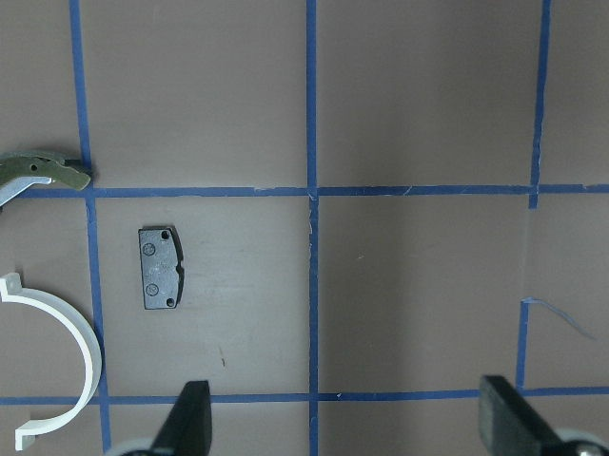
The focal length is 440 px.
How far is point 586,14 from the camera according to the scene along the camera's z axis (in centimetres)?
45.9

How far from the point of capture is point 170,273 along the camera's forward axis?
480 mm

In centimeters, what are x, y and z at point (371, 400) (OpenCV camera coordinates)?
(7.5, 20.0, 51.6)

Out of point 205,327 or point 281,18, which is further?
point 205,327

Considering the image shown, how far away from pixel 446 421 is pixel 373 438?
0.292ft

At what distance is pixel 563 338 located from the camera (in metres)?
0.51

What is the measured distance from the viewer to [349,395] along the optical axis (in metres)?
0.52

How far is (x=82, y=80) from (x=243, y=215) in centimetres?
21.6

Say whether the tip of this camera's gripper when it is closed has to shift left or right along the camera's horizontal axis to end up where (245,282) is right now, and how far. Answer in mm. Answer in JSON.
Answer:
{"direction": "left", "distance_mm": 81}

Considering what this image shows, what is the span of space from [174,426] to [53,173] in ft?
1.36

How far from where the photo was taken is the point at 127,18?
17.69 inches

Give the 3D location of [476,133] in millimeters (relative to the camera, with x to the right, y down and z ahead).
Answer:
(182, -104, 474)

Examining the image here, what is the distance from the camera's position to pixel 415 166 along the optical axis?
47.8 cm

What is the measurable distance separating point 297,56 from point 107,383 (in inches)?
16.59

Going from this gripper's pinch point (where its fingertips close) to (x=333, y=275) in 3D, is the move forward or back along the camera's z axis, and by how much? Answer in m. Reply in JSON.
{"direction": "forward", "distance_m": 0.333}

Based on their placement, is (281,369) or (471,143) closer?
(471,143)

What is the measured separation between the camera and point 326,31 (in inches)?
17.94

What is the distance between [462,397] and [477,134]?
30.3 centimetres

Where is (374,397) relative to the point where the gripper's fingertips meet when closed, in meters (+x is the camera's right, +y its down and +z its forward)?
(0.066, 0.139, 0.355)

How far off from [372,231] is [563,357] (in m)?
0.27

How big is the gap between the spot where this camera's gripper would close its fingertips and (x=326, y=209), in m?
0.33

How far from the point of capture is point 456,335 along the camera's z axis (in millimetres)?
507

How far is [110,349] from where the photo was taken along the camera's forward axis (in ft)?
1.64

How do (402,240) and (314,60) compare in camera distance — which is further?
(402,240)

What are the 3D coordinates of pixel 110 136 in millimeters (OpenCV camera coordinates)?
(-207, -99, 466)
